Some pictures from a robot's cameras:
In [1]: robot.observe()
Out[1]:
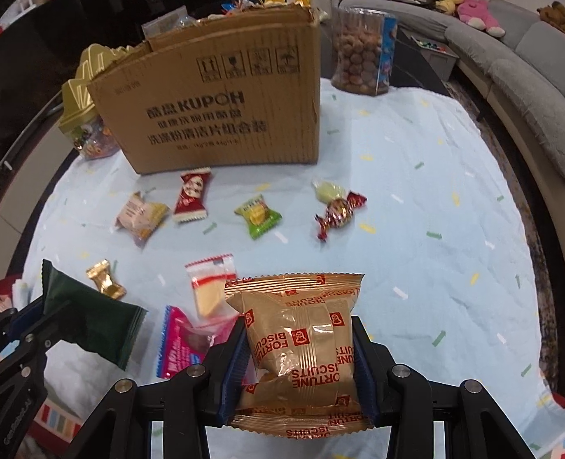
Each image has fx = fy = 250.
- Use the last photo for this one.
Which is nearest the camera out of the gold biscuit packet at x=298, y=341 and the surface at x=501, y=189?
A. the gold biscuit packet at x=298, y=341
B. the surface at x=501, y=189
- A
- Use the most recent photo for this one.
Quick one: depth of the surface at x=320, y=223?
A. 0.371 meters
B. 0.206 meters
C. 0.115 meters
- B
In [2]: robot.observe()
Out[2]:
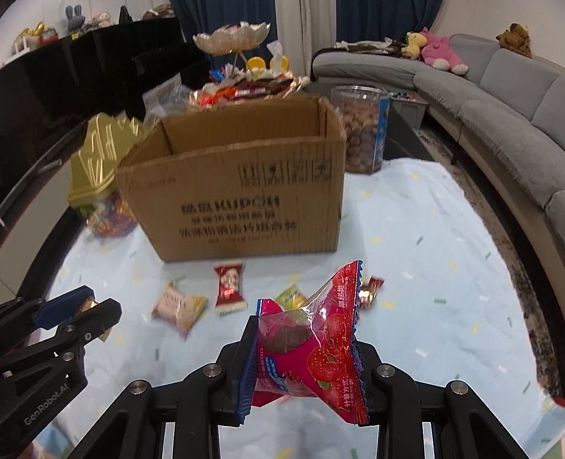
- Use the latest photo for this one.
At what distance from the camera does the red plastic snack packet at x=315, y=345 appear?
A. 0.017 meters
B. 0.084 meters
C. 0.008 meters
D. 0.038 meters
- B
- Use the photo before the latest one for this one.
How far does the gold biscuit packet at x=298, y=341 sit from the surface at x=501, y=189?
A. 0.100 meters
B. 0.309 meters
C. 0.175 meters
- B
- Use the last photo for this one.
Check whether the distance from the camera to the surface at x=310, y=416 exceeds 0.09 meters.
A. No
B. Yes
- B
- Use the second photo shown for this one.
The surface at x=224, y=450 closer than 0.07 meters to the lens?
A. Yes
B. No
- B
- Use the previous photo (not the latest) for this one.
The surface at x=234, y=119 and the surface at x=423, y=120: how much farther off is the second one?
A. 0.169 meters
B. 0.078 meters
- B
